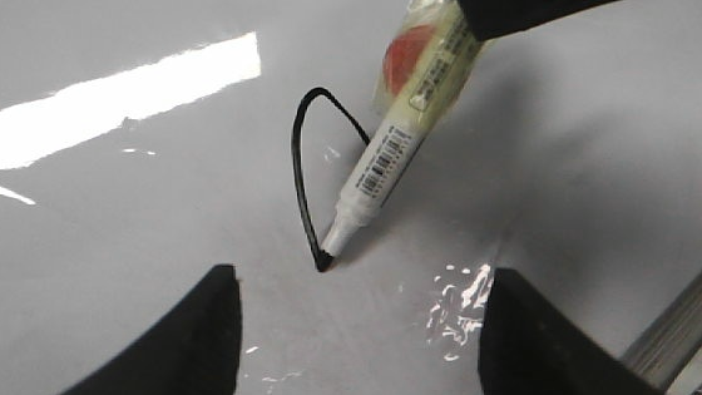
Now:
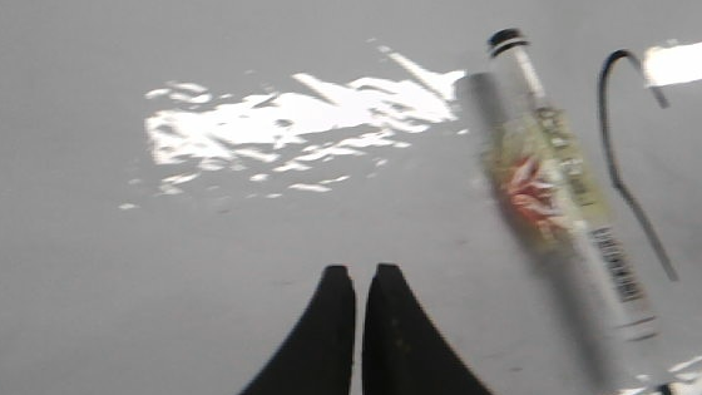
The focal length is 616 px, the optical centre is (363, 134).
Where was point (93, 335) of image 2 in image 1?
out of view
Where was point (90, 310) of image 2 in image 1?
out of view
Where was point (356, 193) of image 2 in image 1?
out of view
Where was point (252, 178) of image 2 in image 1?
out of view
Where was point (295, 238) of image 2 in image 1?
out of view
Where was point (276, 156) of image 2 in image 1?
out of view
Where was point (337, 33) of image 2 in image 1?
out of view
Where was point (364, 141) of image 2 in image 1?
out of view
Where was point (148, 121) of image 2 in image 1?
out of view
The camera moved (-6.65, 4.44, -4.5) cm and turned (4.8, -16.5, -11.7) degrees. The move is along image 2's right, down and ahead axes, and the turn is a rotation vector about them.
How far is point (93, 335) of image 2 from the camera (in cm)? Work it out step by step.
Same point in image 1: out of view, so can't triangulate
Depth by eye ≈ 18.0 cm
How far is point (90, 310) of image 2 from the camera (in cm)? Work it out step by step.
Same point in image 1: out of view, so can't triangulate
Depth by eye ≈ 18.3 cm
